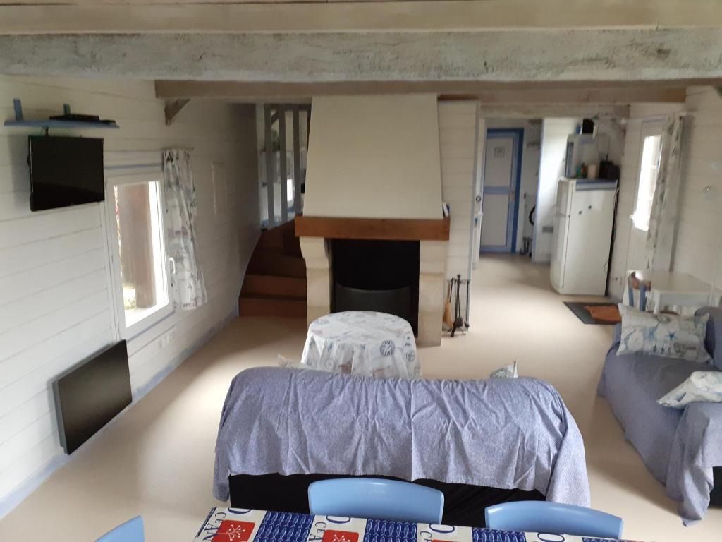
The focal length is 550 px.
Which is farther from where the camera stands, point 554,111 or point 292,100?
point 554,111

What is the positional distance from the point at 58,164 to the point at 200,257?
2.25 metres

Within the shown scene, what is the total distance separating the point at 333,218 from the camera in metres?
5.07

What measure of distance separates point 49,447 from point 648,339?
13.0 feet

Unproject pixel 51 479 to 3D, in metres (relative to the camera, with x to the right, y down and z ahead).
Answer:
(-1.82, 1.22, 3.23)

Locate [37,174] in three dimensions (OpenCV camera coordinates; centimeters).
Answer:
(-174, -52, 296)

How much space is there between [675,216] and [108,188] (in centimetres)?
495

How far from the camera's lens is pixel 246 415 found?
8.55 ft

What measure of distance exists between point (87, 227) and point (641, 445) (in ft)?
12.4

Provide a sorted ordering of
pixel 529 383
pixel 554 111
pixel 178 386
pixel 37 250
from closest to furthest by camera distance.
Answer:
1. pixel 529 383
2. pixel 37 250
3. pixel 178 386
4. pixel 554 111

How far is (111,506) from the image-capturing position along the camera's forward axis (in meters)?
2.98

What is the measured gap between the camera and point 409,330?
3.90 metres

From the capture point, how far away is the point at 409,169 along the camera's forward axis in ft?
16.4

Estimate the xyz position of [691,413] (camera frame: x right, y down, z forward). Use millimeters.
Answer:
(1766, 763, 2943)

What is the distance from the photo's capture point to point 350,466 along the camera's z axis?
8.42 ft

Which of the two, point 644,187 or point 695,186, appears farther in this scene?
point 644,187

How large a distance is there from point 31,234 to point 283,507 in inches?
79.9

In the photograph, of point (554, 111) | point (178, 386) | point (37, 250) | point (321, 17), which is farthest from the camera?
point (554, 111)

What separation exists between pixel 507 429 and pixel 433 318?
2958 mm

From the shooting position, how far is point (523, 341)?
18.0ft

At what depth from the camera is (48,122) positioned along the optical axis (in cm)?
292

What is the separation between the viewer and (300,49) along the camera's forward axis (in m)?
2.07

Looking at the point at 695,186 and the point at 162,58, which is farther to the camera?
the point at 695,186
